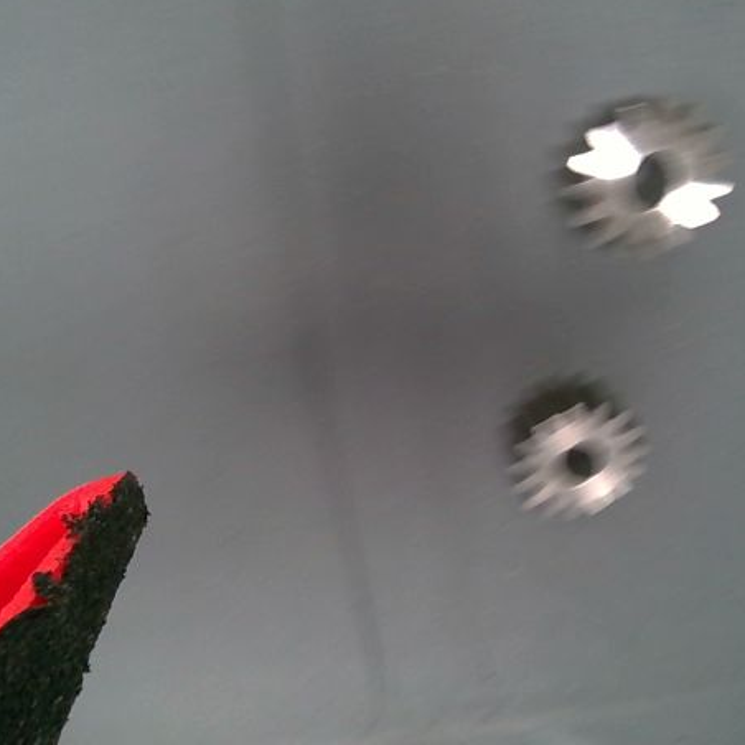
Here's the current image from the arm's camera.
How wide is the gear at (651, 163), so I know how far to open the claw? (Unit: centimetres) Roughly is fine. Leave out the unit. 5
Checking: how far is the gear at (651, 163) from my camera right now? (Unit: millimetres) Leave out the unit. 190
